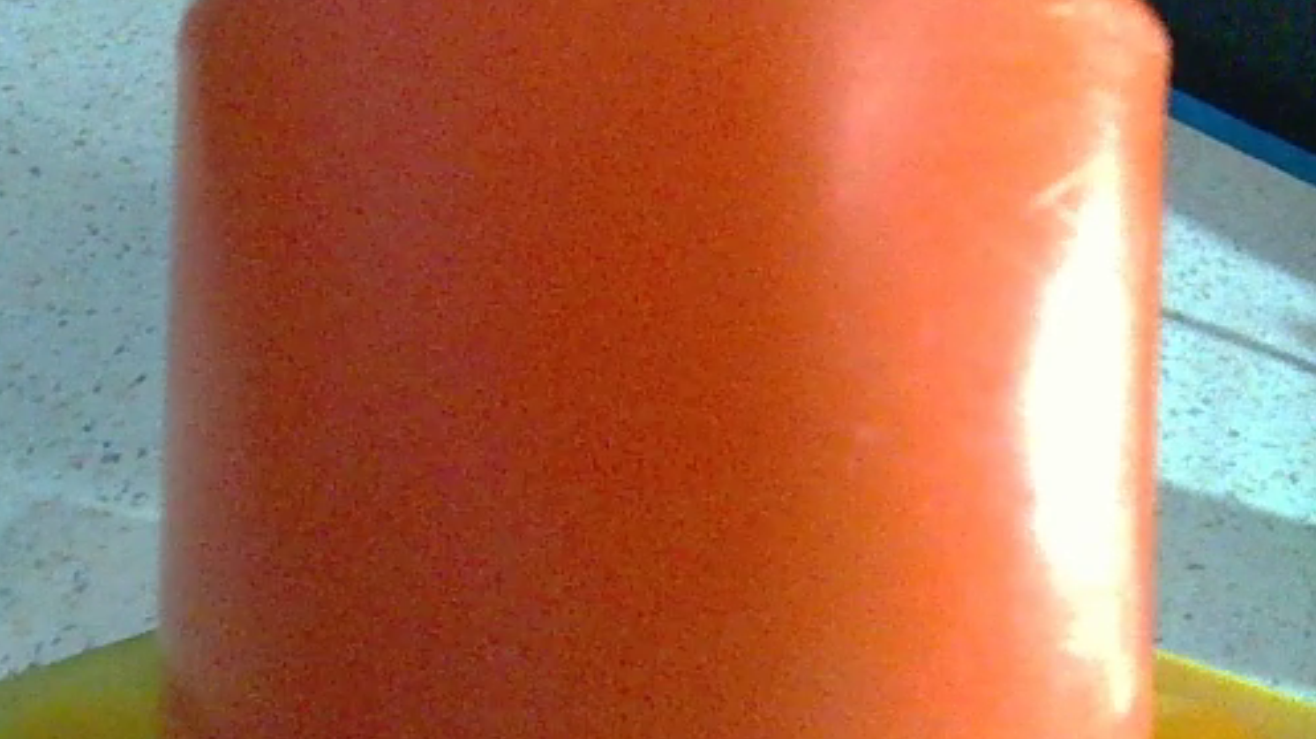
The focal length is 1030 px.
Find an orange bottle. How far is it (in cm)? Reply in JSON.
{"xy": [660, 507], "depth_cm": 4.5}
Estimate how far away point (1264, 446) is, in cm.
38.6
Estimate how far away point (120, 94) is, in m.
0.389
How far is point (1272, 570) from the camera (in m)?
0.342
